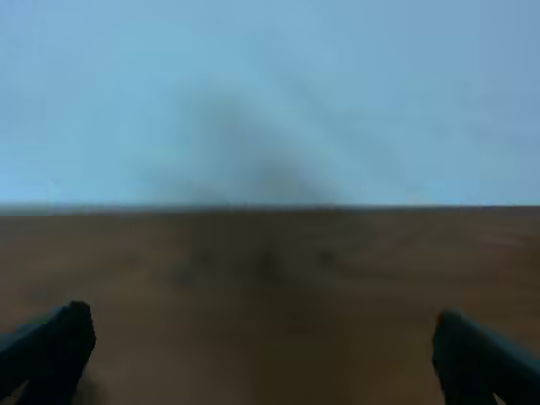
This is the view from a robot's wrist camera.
So how far away from us is the spot at (235, 327) in this picture? -> roughly 14.5 inches
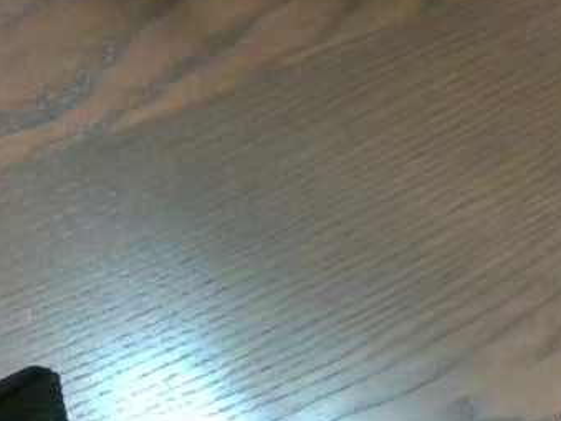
So how far away from us is the spot at (310, 178) in this picture? -> roughly 9.3 inches
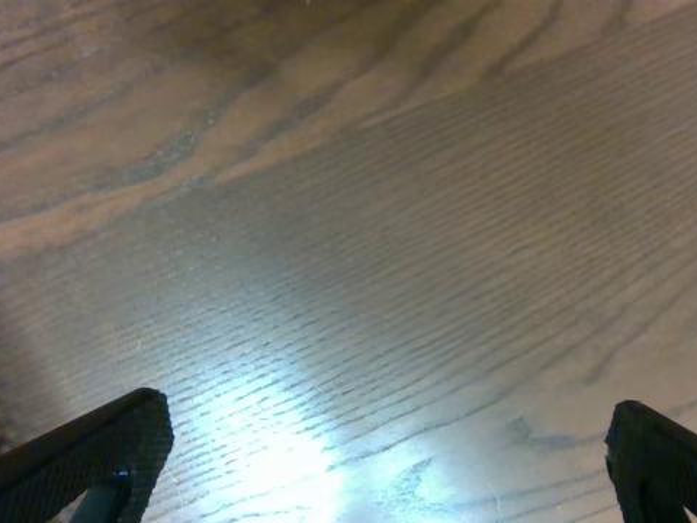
So how far away from us is the spot at (423, 227) in this picture? -> roughly 9.3 inches
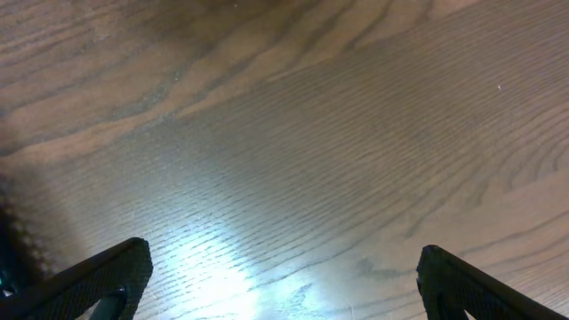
So how far away from us is the spot at (40, 230) in this picture? -> roughly 8.7 inches
